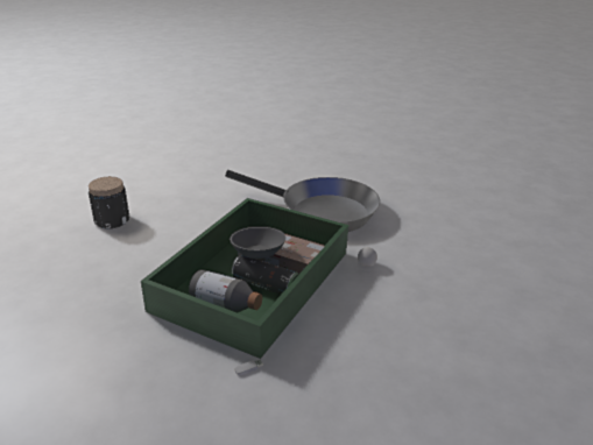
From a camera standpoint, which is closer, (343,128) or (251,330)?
(251,330)

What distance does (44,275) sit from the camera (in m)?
1.16

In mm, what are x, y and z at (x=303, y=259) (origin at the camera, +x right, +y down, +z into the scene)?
(14, 76, 1146)

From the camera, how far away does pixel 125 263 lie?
3.949ft

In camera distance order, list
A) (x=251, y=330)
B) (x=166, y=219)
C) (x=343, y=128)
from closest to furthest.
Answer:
(x=251, y=330) < (x=166, y=219) < (x=343, y=128)

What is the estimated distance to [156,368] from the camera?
3.078 ft

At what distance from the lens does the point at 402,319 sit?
106.5cm

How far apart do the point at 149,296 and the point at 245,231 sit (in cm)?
25.3

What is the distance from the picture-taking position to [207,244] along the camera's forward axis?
119.3cm

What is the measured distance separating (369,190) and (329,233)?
9.92 inches

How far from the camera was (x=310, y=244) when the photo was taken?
3.964 ft

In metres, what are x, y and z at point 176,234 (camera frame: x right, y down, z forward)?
(-0.285, 0.029, 1.312)

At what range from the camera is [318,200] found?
146.2cm

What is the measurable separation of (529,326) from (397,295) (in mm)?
247

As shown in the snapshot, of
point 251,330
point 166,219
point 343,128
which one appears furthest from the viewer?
point 343,128

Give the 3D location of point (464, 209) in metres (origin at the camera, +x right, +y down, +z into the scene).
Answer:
(0.429, -0.034, 1.446)

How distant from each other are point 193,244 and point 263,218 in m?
0.22

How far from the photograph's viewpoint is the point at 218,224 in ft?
3.98

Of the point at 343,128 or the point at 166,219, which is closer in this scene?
the point at 166,219

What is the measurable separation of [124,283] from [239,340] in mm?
321

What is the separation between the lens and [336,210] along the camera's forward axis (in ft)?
4.66

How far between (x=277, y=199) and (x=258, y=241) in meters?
0.31
